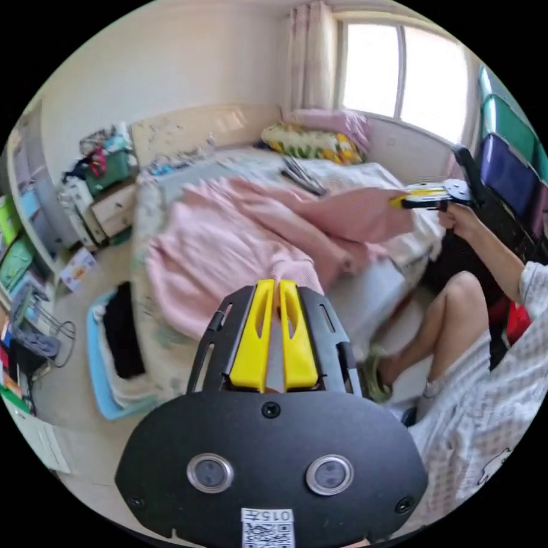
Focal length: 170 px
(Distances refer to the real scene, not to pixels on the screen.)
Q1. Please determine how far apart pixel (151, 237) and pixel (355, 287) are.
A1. 0.692 m

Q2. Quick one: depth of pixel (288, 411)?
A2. 0.044 m

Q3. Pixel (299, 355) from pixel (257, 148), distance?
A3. 2.255 m

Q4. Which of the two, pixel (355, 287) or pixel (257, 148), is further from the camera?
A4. pixel (257, 148)

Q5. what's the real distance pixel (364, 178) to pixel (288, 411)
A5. 0.715 m

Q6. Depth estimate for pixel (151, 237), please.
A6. 0.532 m

